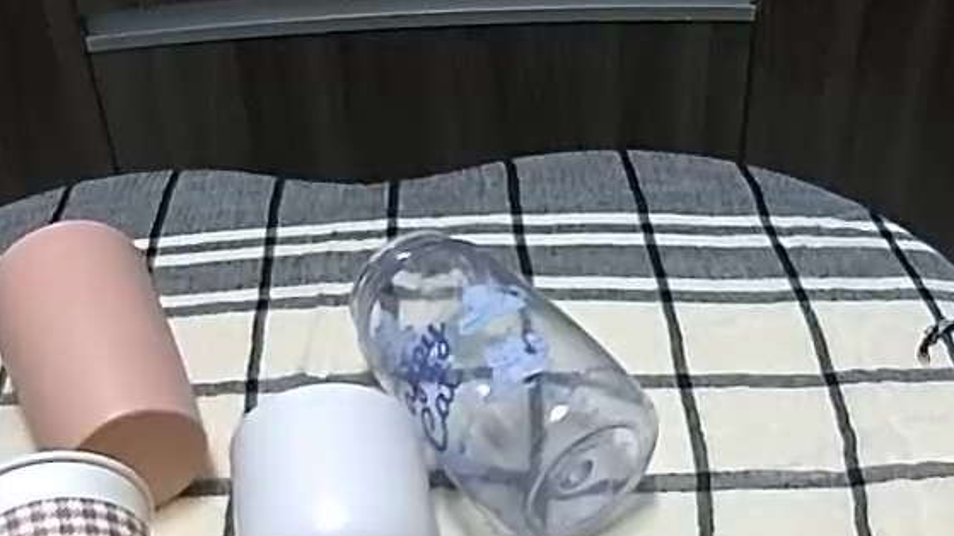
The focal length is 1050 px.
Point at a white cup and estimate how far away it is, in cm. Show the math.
Pixel: (333, 480)
Opposite edges: (238, 526), (433, 500)
Size in pixels = √((433 − 238)² + (526 − 500)²) = 197 px
Real size ≈ 6.2 cm
Depth = focal length × real size / size in pixels = 1050 × 6.2 / 197 = 33.0 cm
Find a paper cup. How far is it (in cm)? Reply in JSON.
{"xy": [58, 518], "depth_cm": 30.2}
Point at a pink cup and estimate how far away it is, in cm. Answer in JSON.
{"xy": [77, 318], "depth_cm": 37.7}
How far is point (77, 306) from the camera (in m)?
0.38
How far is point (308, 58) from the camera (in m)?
0.90
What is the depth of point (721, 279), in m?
0.48
